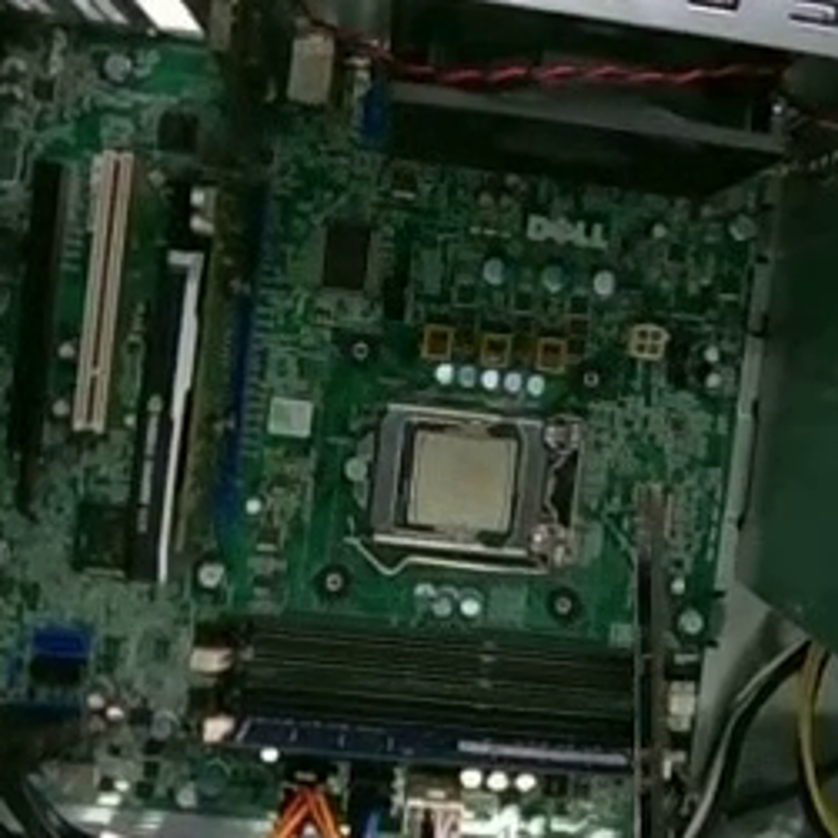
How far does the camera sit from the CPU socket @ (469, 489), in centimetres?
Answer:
It's 42.6 cm away.
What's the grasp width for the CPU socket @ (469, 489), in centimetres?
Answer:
Maybe 6.5 cm.
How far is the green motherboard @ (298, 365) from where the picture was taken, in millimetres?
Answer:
About 422 mm.
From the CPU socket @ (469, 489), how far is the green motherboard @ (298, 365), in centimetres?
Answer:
Roughly 6.7 cm in a straight line.
